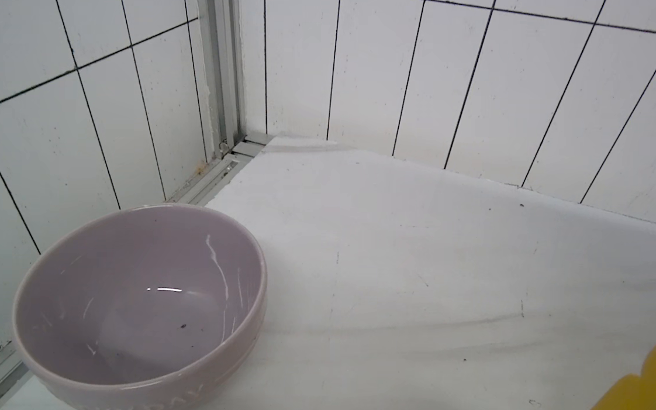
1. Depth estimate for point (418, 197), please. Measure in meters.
0.36 m
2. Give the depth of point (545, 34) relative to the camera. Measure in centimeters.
36 cm
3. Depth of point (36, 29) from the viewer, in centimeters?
26 cm
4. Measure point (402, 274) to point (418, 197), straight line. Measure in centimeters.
10 cm
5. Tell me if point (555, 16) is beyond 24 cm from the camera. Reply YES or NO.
YES
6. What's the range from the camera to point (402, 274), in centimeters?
28 cm
